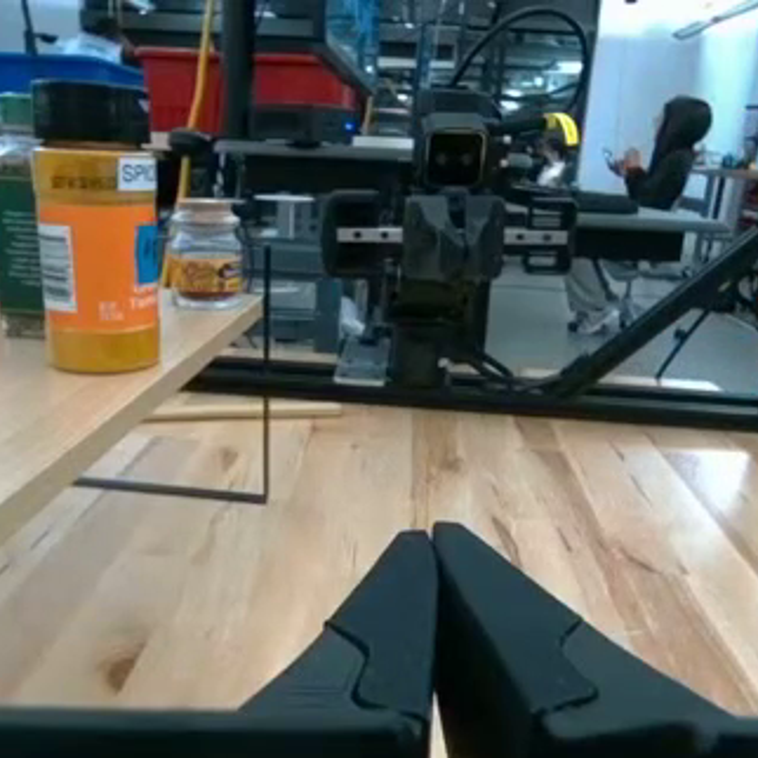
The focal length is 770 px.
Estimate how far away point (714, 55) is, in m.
4.879
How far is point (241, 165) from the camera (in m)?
1.288
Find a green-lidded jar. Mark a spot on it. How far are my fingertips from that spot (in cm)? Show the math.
Where the fingertips would meet: at (437, 565), depth: about 11.0 cm
Green-lidded jar: at (8, 161), depth: about 33.7 cm
Forward = object depth - fingertip depth = 33.7 - 11.0 = 22.7 cm
Right of the fingertips: about -16.9 cm
Down from the fingertips: about -14.0 cm
Straight-line distance = sqrt(forward^2 + right^2 + down^2) = sqrt(22.7^2 + (-16.9)^2 + (-14.0)^2) = 31.6 cm
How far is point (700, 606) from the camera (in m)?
0.436
